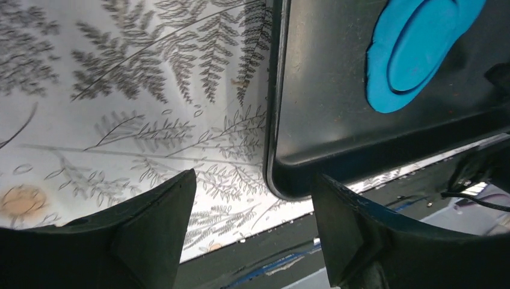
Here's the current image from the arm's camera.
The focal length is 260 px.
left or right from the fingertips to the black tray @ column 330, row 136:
right
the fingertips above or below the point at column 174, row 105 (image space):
below
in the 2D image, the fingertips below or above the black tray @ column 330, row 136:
below
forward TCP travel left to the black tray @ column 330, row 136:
0.05 m
